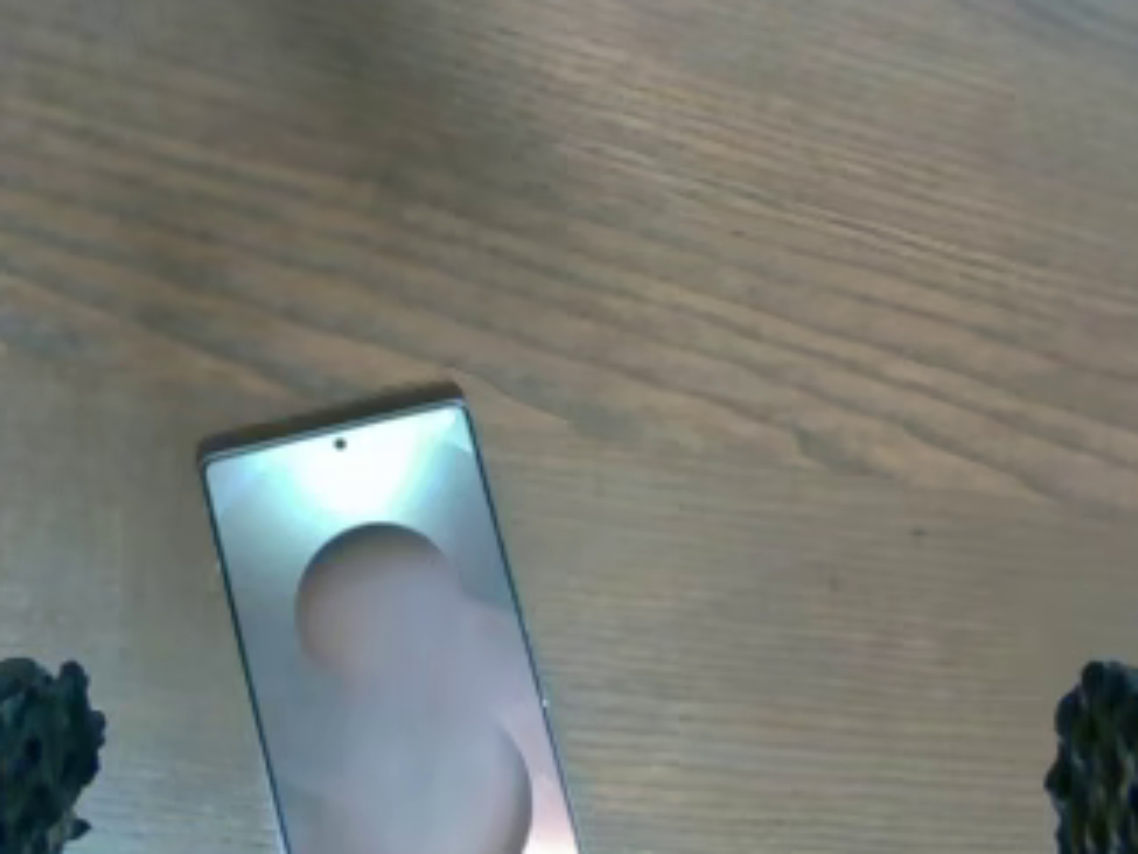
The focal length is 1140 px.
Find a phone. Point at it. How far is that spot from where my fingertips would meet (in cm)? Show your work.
Where the fingertips would meet: at (566, 729), depth ≈ 9.5 cm
Phone: at (351, 516), depth ≈ 31.3 cm
Ahead = object depth - fingertip depth = 31.3 - 9.5 = 21.8 cm
Right of the fingertips ≈ -6.1 cm
Down from the fingertips ≈ 1.8 cm
Distance = √(ahead² + right² + down²) = √(21.8² + (-6.1)² + 1.8²) = 22.7 cm
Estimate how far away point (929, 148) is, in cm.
43.1
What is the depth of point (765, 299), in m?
0.39
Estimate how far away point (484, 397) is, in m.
0.34
